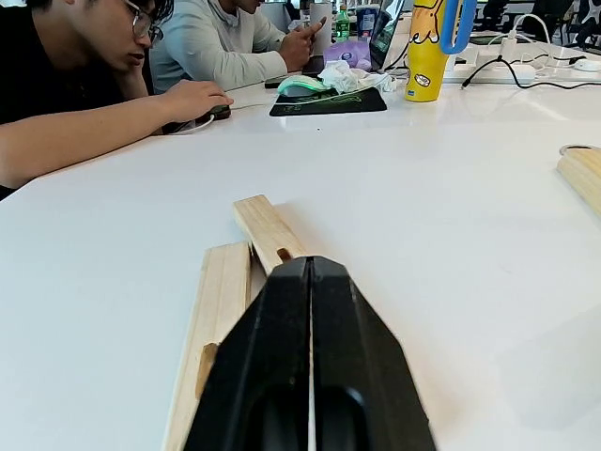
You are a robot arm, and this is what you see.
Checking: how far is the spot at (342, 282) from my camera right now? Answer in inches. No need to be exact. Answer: 3in.
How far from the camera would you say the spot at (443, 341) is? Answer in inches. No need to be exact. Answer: 7in.
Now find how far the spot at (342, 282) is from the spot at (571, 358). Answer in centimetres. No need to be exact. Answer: 17cm.
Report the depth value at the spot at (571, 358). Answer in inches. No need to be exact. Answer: 6in.
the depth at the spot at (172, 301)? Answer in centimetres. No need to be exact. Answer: 21cm.
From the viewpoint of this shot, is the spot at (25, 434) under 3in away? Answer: No.
